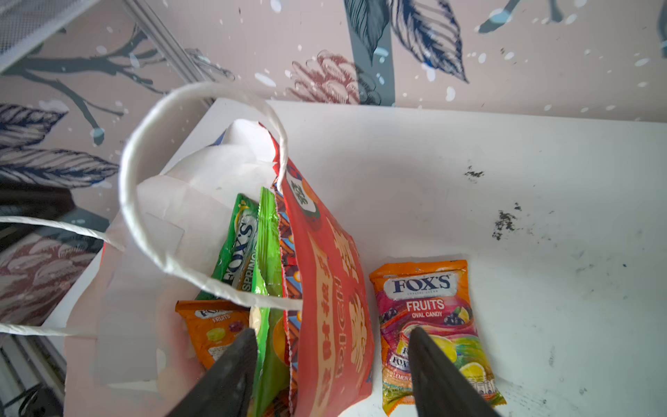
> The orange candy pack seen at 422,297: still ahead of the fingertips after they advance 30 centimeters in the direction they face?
no
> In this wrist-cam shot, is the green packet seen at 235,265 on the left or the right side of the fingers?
left
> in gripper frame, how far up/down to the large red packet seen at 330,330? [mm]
43 millimeters down
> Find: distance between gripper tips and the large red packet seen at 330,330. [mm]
around 56 millimeters
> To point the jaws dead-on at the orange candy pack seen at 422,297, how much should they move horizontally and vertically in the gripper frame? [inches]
4.7 inches right and 5.9 inches down
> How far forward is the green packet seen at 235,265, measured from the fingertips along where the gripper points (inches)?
around 6.0 inches
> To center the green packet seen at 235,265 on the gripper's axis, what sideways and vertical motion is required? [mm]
110 millimeters left and 93 millimeters down
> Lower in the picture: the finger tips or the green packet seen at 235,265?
the finger tips
